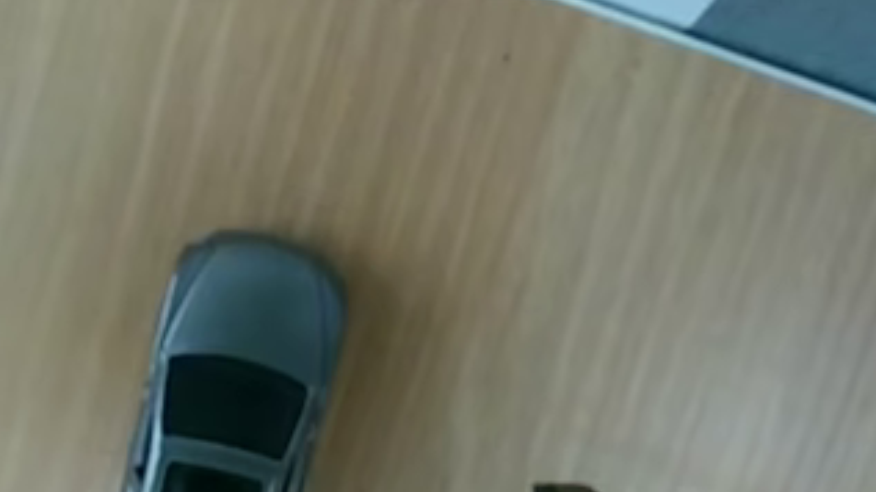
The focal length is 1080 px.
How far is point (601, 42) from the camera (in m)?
0.161
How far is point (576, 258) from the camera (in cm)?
16.4
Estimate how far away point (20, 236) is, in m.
0.165
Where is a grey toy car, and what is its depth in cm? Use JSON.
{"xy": [247, 344], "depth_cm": 15.2}
